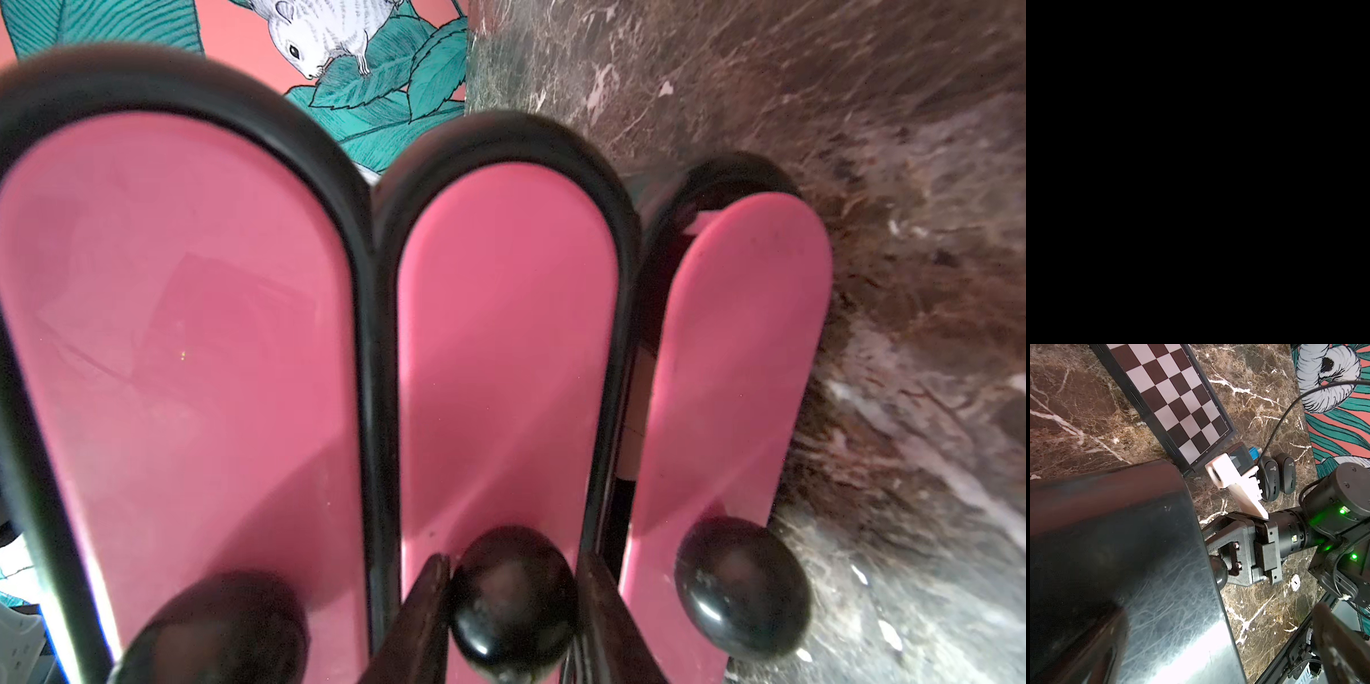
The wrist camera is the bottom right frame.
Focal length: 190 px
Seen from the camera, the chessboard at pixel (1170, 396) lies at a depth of 287 millimeters.
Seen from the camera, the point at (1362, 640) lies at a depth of 65 millimeters.
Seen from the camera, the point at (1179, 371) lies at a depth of 297 millimeters.
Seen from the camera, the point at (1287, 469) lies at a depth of 438 millimeters.
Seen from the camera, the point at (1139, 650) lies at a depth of 108 millimeters.
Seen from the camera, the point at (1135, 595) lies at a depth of 107 millimeters.
